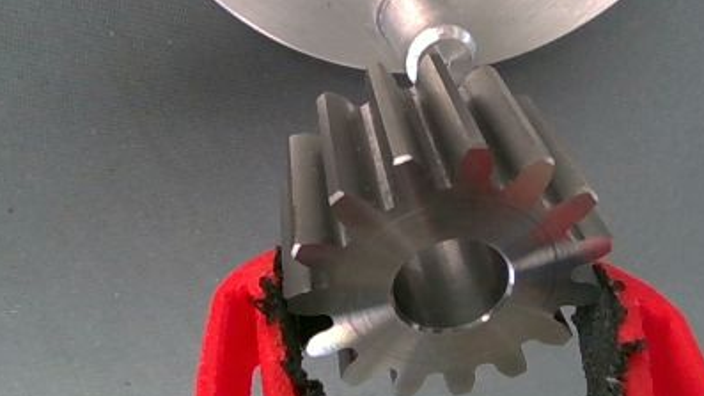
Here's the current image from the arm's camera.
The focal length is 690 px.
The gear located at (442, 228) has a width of 1.5 in.
